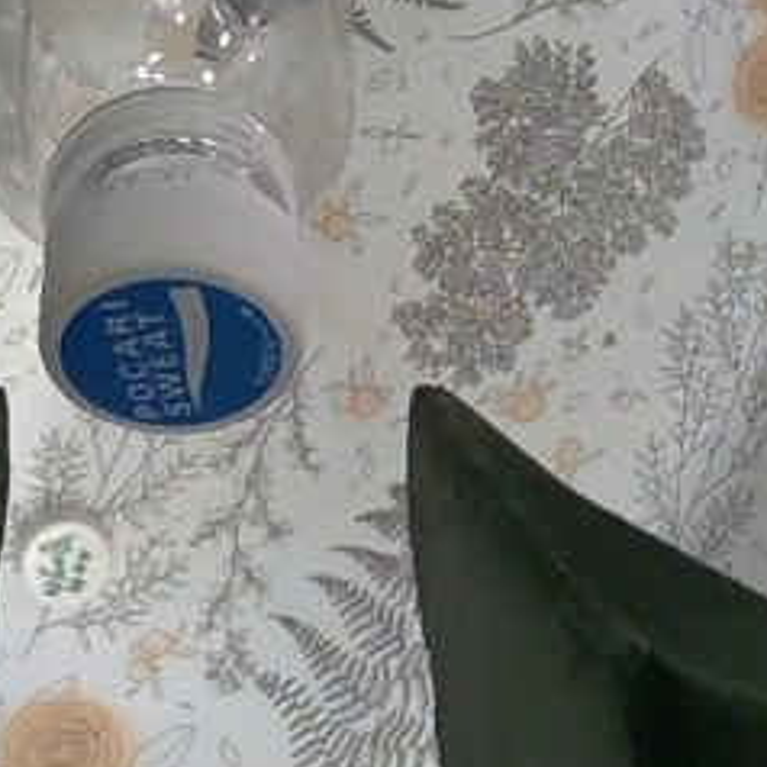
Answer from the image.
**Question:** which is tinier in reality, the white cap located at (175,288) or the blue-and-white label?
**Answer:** blue-and-white label

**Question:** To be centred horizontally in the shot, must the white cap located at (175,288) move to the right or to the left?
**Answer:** right

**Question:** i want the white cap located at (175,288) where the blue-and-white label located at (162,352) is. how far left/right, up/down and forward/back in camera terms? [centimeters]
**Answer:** 0.2 to the left, 0.7 down, 0.6 forward

